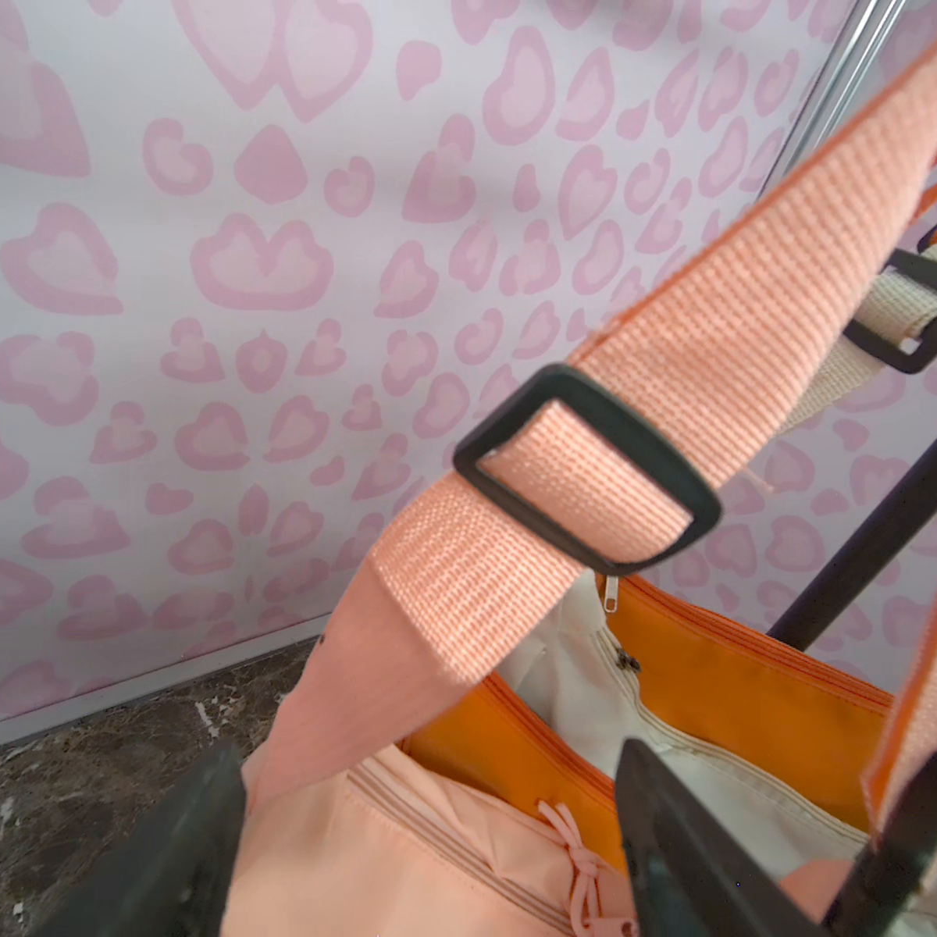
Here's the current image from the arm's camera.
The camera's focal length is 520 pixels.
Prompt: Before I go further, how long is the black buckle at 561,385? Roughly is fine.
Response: 0.04 m.

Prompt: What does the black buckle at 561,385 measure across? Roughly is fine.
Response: 0.03 m.

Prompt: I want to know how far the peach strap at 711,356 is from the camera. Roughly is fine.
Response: 0.08 m.

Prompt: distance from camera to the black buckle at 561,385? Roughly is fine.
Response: 0.09 m.

